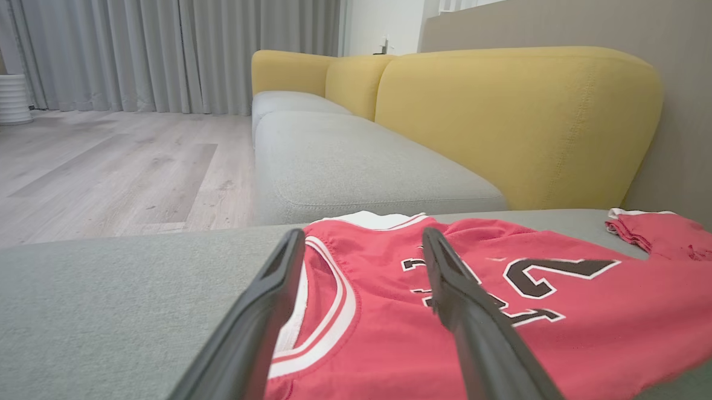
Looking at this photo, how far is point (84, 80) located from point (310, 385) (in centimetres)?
395.7

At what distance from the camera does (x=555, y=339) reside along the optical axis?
0.611 feet

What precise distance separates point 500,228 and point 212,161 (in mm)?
1779

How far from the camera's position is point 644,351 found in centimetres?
16.9

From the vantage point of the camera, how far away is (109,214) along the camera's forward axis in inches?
43.37

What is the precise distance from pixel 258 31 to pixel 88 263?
3.501m

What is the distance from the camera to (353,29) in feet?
9.543

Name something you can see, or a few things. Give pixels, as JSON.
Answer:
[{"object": "white collar band", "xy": [333, 300]}]

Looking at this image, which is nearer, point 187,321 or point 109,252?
point 187,321

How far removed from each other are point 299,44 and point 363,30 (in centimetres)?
102.2

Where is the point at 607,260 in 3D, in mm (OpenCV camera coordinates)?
(211, 51, 232)

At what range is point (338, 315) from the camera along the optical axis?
0.214 meters

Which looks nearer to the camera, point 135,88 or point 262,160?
point 262,160

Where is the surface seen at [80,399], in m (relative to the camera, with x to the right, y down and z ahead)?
(-0.158, 0.114, 0.156)

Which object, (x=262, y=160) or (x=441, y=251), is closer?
(x=441, y=251)

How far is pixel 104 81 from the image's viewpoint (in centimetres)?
290.9

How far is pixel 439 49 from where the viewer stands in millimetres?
1590

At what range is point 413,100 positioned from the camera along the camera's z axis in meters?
1.221
